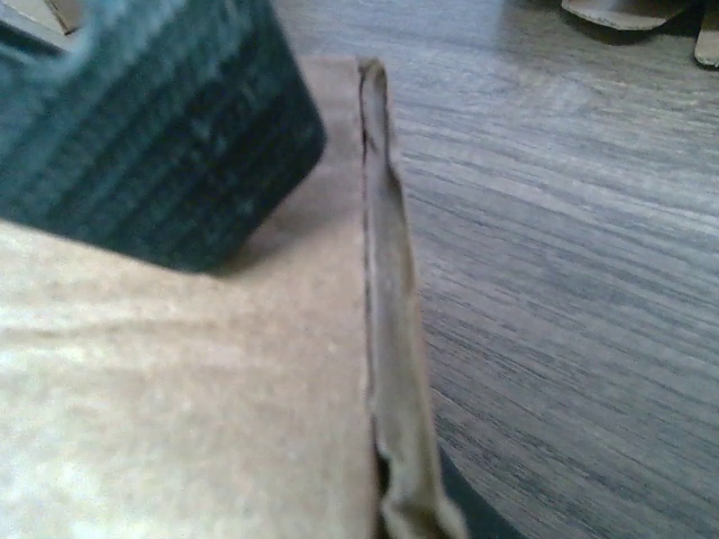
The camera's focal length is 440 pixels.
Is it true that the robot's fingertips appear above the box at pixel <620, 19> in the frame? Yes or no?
No

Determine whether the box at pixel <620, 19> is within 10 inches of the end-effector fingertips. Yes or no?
Yes

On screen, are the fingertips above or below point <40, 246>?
Below

